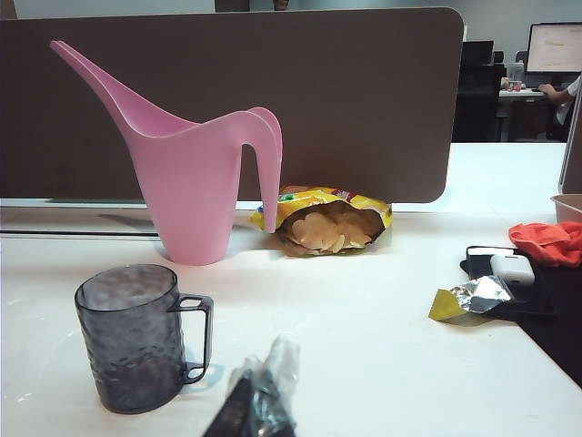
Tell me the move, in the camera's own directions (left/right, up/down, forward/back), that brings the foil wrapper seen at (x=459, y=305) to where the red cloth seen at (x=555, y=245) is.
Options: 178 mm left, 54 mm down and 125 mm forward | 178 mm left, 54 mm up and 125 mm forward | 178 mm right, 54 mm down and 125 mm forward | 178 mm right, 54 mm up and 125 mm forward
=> 178 mm right, 54 mm up and 125 mm forward
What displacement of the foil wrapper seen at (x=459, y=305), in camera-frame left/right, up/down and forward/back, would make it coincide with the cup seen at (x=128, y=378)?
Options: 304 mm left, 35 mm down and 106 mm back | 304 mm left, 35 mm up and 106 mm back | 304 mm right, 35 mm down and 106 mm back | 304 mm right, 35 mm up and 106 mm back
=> 304 mm left, 35 mm down and 106 mm back
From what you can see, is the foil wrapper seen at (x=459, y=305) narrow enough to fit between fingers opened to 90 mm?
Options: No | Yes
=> Yes
